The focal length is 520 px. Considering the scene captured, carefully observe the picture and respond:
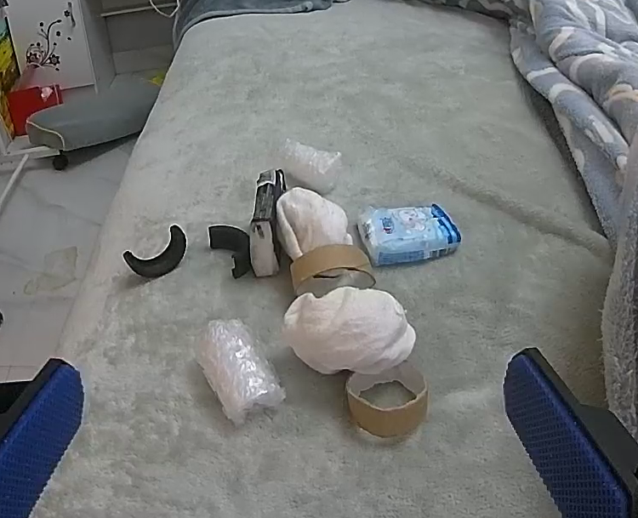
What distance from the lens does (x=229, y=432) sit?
0.290 metres

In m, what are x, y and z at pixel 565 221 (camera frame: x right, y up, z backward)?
(0.218, 0.029, -0.426)

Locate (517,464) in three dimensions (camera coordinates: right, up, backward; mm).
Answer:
(111, -117, -262)

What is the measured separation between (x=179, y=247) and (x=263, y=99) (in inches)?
12.76

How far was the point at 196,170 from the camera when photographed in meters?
0.524

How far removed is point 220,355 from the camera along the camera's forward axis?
30.2 cm

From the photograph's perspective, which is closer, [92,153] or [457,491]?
[457,491]

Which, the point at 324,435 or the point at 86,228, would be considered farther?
the point at 86,228

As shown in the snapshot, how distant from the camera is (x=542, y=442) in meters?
0.096

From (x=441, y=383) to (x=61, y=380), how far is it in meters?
0.255

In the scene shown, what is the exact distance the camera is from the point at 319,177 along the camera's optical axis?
1.547ft

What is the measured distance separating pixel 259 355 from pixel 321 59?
23.20 inches

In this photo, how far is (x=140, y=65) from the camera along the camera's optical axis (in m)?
1.925

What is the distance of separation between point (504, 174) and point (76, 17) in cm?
164.5

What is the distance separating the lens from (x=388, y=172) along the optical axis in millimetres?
508

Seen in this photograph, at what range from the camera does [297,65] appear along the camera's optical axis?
2.455ft

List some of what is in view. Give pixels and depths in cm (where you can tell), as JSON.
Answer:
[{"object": "bubble-wrap wad", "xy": [237, 371], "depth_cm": 29.4}, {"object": "empty tape core", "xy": [386, 401]}, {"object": "grey bed", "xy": [380, 110], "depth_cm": 61.7}, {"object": "blue tissue pack", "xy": [410, 235], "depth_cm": 39.8}]

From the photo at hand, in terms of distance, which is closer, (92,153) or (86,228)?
(86,228)
